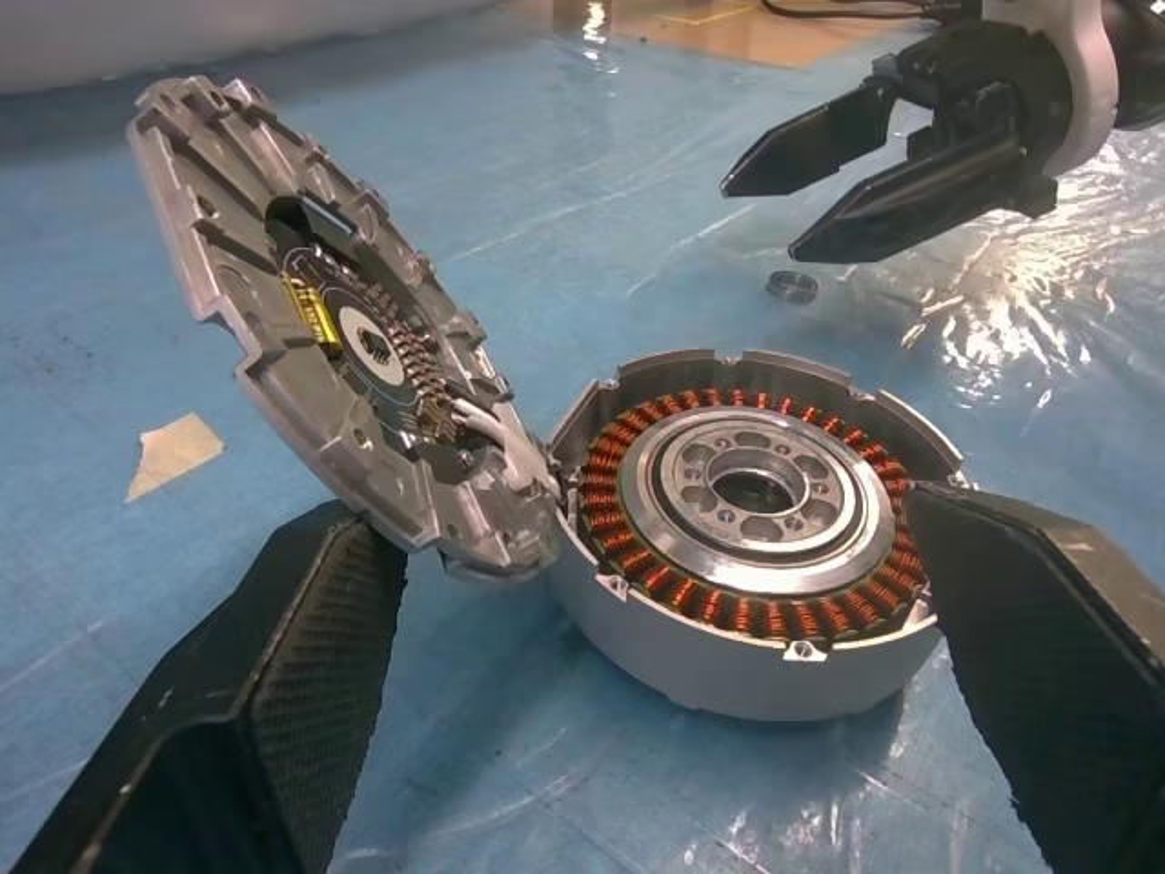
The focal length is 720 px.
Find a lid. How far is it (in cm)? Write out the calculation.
Location: (366, 365)
Edge pixels: (151, 87), (531, 575)
Size in pixels = √((531 − 151)² + (575 − 87)²) = 619 px
Actual size ≈ 8.9 cm
Depth = focal length × actual size ÷ size in pixels = 720 × 8.9 ÷ 619 = 10.4 cm
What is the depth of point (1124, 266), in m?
0.313
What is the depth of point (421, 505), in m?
0.093
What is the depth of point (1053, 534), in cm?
7.4
